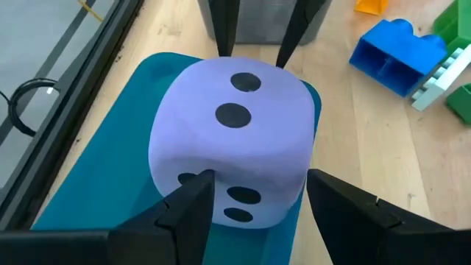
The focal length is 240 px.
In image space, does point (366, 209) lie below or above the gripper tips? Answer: below
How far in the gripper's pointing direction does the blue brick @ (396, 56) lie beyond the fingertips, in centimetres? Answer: 11.6 cm
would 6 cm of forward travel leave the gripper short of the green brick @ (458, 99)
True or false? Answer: true
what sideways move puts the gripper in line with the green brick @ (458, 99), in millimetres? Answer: right: 178 mm
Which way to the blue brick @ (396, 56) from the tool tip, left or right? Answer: right
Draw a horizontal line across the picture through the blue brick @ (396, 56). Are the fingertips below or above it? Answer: below
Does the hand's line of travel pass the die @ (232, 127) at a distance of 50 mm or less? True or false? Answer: true
